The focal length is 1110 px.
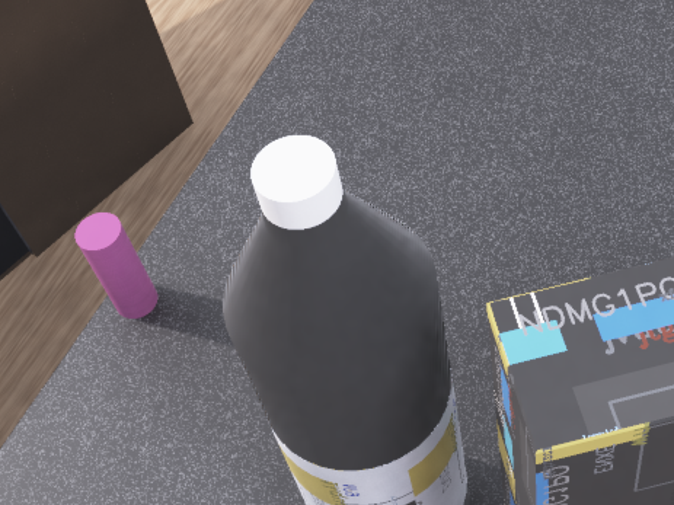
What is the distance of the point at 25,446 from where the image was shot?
700mm

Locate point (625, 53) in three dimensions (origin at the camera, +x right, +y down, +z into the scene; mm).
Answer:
(213, -148, 811)

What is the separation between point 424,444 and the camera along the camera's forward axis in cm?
49.2

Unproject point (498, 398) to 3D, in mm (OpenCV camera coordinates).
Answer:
(59, 53, 402)

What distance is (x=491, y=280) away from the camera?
0.72 m

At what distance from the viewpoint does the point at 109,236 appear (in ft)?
2.24

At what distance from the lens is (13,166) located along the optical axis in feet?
5.35

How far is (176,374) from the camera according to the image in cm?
71.2

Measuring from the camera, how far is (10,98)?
5.128 ft

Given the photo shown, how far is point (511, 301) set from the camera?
1.185ft

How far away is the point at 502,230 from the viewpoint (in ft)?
2.42

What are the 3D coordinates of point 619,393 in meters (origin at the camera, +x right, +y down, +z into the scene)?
(0.086, 0.043, 0.336)
